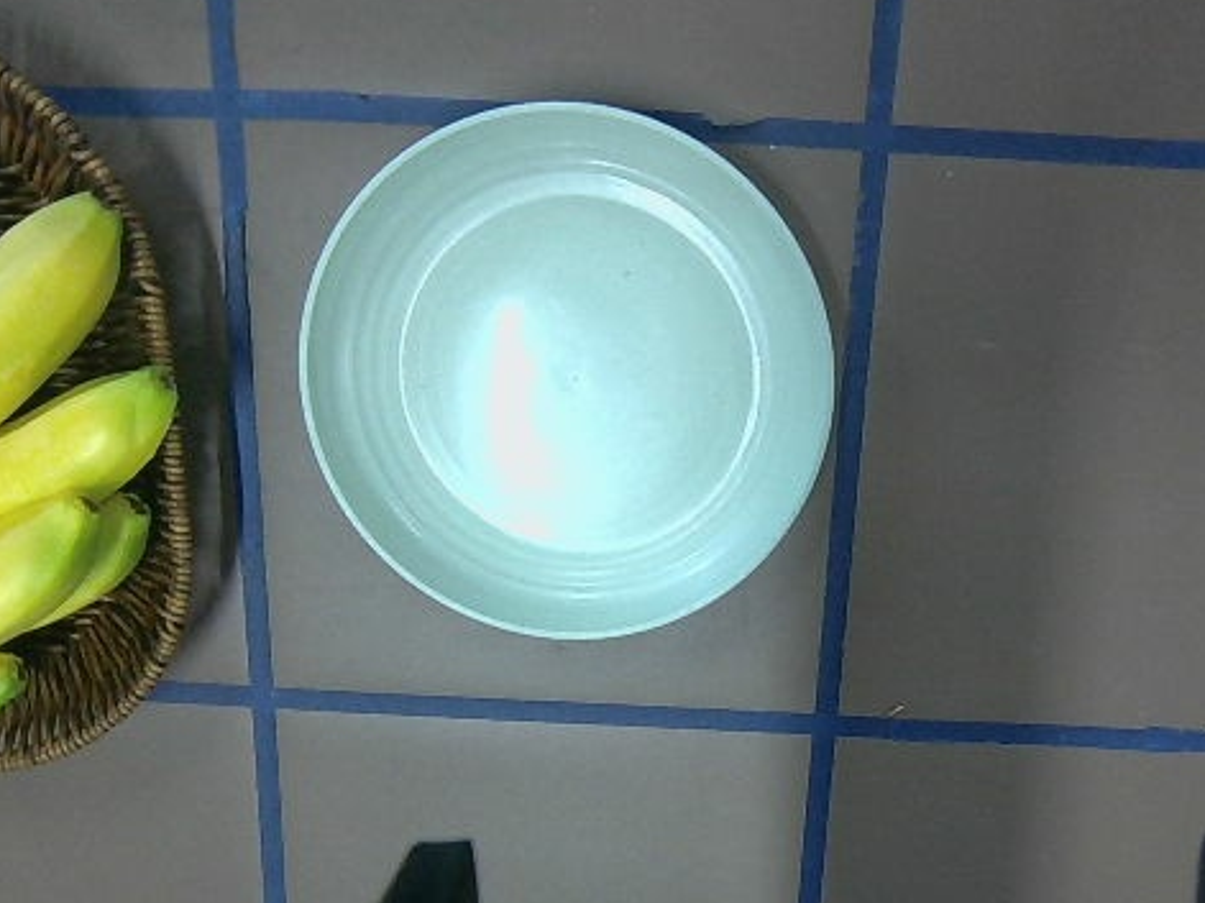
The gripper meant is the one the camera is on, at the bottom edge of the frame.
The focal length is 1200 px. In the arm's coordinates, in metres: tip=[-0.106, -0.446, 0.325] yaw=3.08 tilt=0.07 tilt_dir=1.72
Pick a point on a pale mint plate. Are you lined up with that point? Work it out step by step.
Pale mint plate: pixel (566, 356)
Spot straight below the gripper: (783, 450)
Gap right in the image ≈ -0.082 m
Gap up in the image ≈ 0.036 m
Image right, in the arm's axes = (cos(yaw), sin(yaw)) = (cos(3.08), sin(3.08)) = (-0.998, 0.062)
Image up, in the arm's axes = (-sin(yaw), cos(yaw)) = (-0.062, -0.998)
Move = gap right × image right + gap up × image up = -0.082 × (-0.998, 0.062) + 0.036 × (-0.062, -0.998) = (0.080, -0.041) m
Target = tip + move = (-0.106, -0.446) + (0.080, -0.041) = (-0.026, -0.487) m
Distance to move = √(0.080² + (-0.041)²) = 0.090 m
Lined up (within 0.02 m)? 0.090 ≥ 0.02, so no
